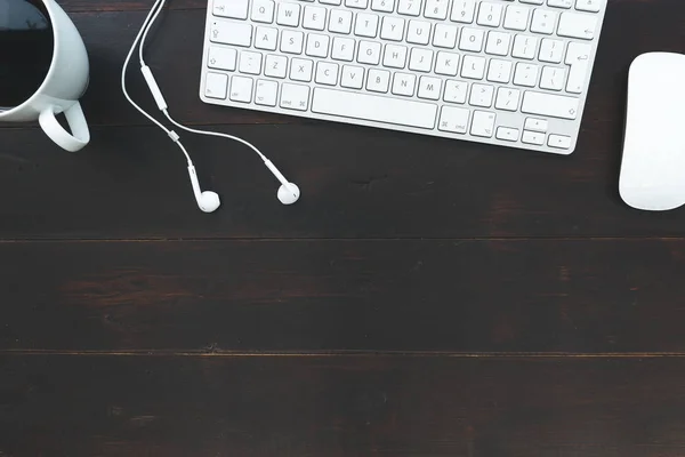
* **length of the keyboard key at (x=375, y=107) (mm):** 89
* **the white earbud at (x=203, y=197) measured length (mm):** 38
